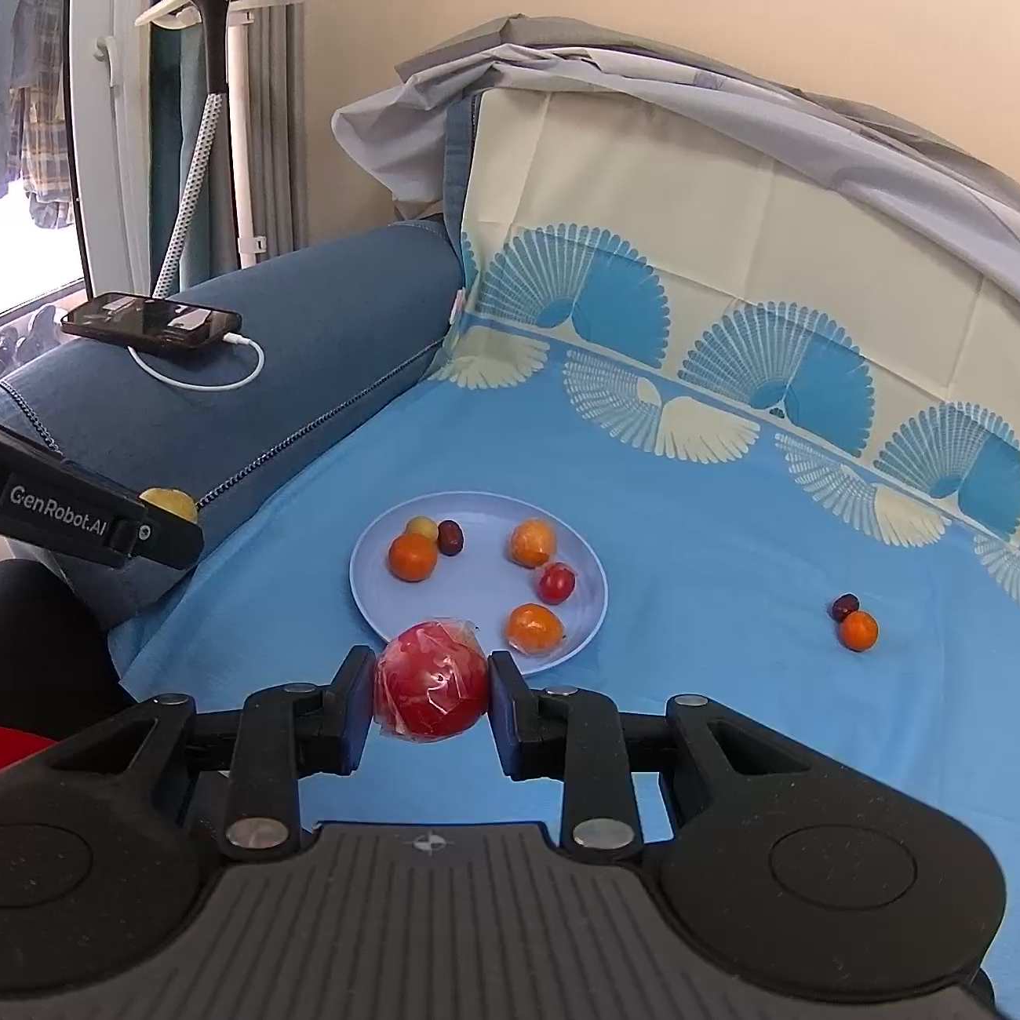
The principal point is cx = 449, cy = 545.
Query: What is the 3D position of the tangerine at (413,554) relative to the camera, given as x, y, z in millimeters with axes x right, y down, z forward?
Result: -17, 22, 457
